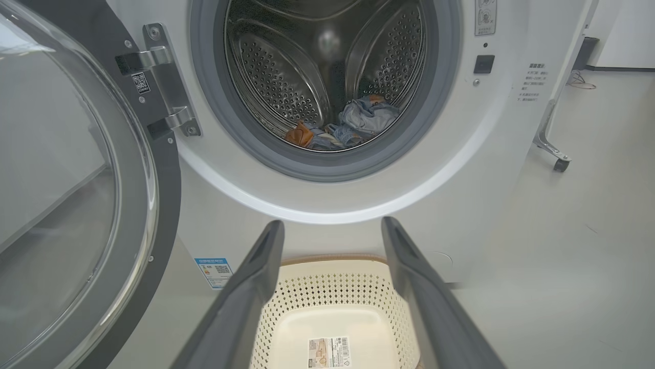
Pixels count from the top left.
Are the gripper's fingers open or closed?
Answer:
Open
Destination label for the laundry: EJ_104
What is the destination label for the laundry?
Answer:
The destination label for the laundry is EJ_104.
What depth does the camera see the spot at pixel (586,242) at? Answer in a sentence.
Answer:
Judging by eye, the spot at pixel (586,242) is 63.1 cm from the camera.
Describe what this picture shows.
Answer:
A gripper is in front of a white front-loading washing machine with a few clothes in its drum and a cream perforated basket below.
What's the range from the camera to the washing machine door at pixel (62,180)? Answer in a sentence.
Answer:
Along the camera's viewing axis, the washing machine door at pixel (62,180) is 19.0 cm out.
Is the spot at pixel (349,351) at a shallower depth than the spot at pixel (157,59)? (Y/N)
Answer:
N
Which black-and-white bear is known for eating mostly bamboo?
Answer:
The giant panda
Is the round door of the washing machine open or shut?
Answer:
Open
Where along the depth axis is the spot at pixel (451,339), counting from the camera? Answer in a sentence.
Answer:
The estimated depth of the spot at pixel (451,339) from the camera is 5.7 cm.
